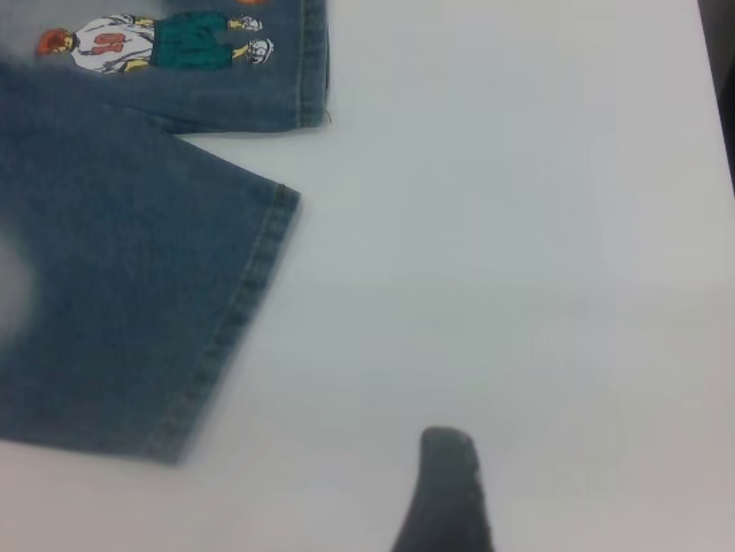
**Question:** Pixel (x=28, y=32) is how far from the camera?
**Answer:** 59.0cm

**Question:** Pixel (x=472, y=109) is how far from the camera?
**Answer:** 54.4cm

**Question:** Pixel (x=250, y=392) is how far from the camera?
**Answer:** 43.6cm

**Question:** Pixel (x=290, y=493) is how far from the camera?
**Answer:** 40.9cm

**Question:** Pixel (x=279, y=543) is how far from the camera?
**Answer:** 39.7cm

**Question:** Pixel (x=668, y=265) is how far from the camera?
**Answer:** 47.7cm

